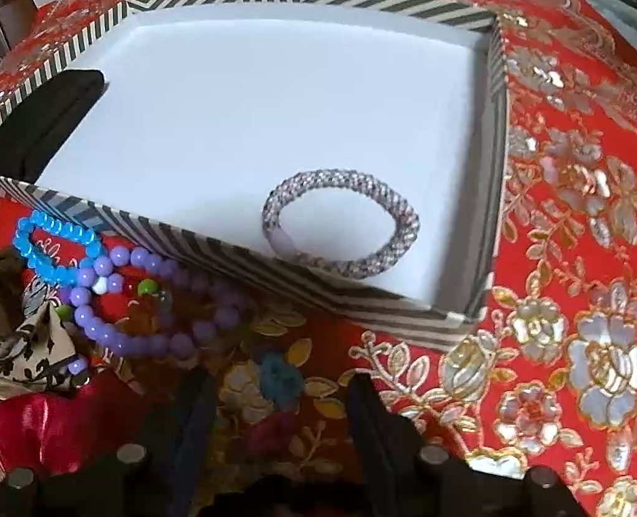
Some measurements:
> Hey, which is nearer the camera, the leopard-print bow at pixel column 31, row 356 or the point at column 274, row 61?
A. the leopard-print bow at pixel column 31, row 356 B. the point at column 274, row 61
A.
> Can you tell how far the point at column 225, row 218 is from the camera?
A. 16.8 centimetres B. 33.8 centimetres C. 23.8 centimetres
A.
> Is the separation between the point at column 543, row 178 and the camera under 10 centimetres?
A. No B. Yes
A.
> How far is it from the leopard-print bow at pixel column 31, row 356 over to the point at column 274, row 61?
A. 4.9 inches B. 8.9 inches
B.
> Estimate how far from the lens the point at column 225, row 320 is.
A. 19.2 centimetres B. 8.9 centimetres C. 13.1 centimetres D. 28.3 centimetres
C.
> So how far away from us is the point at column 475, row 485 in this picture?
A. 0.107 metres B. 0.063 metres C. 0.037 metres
B.
